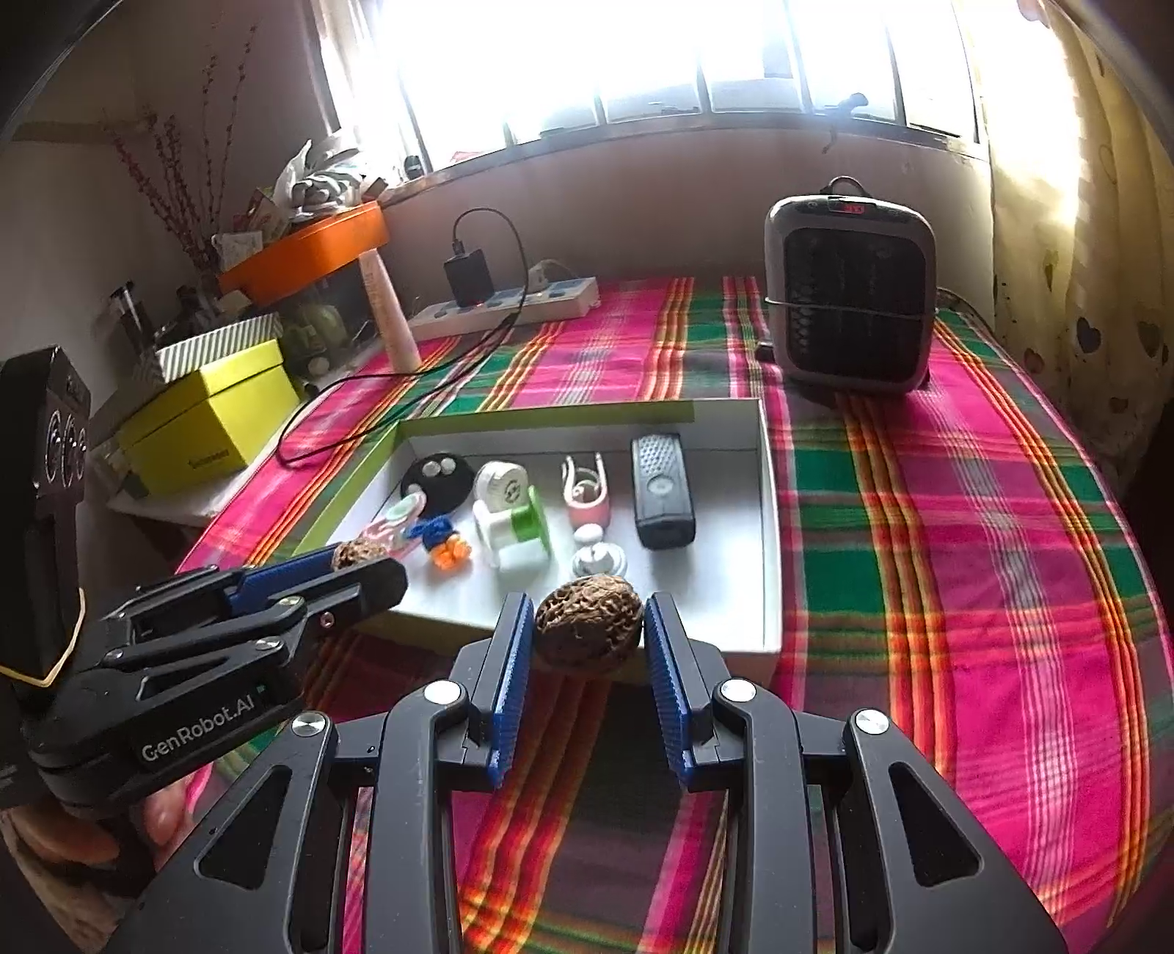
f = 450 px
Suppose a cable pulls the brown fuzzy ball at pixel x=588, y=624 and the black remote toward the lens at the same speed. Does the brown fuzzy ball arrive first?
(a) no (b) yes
(b)
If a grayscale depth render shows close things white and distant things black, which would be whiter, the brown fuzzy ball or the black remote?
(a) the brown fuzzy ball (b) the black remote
(a)
